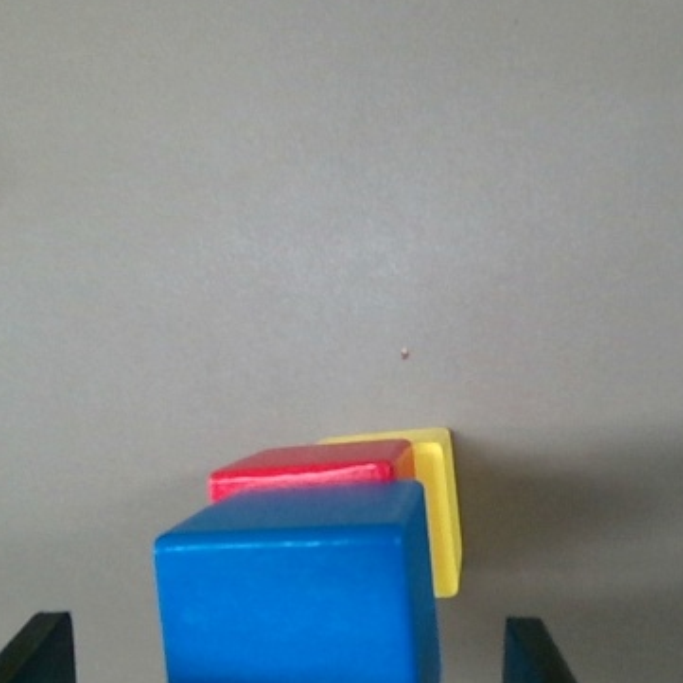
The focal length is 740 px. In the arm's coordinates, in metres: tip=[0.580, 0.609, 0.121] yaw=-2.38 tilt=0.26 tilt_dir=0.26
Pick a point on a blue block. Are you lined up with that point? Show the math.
Blue block: at (297, 629)
Going straight down, the gripper lands at: (297, 636)
Error right in the image ≈ 0.008 m
Error up in the image ≈ 0.011 m
Image right, in the arm's axes = (cos(yaw), sin(yaw)) = (cos(-2.38), sin(-2.38)) = (-0.724, -0.690)
Image up, in the arm's axes = (-sin(yaw), cos(yaw)) = (0.690, -0.724)
Move = error right × image right + error up × image up = 0.008 × (-0.724, -0.690) + 0.011 × (0.690, -0.724) = (0.002, -0.013) m
Target = tip + move = (0.580, 0.609) + (0.002, -0.013) = (0.582, 0.596) m
Length of the move = √(0.002² + (-0.013)²) = 0.013 m
Lined up (within 0.02 m)? 0.013 < 0.02, so yes
